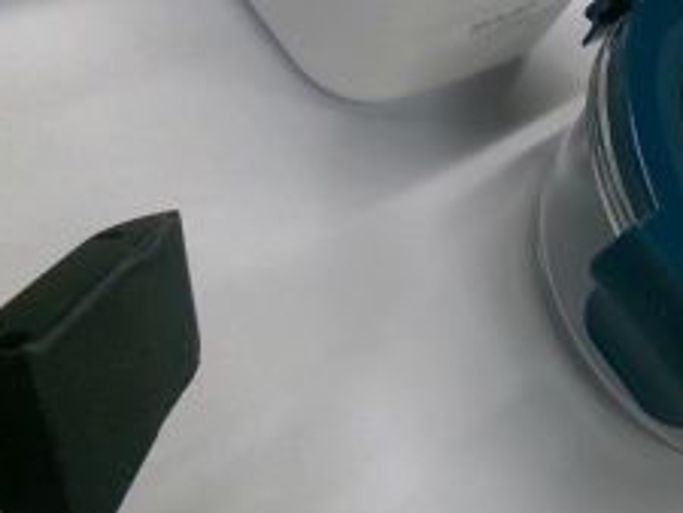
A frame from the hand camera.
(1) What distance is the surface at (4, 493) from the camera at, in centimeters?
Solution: 7.2 centimeters.
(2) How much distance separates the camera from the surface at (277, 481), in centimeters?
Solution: 15.3 centimeters.
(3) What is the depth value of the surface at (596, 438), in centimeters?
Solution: 18.0 centimeters.
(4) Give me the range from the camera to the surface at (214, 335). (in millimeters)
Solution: 164 millimeters.
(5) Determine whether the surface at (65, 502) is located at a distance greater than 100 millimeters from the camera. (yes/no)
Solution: No.
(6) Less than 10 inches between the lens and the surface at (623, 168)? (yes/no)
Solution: Yes.
